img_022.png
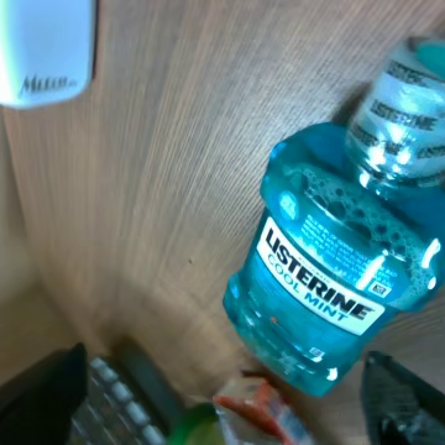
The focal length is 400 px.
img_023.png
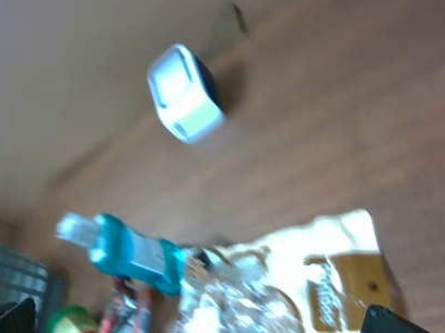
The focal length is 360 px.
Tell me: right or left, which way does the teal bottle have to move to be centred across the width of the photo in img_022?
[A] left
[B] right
[A] left

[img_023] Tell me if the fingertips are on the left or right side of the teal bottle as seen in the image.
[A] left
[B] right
[B] right

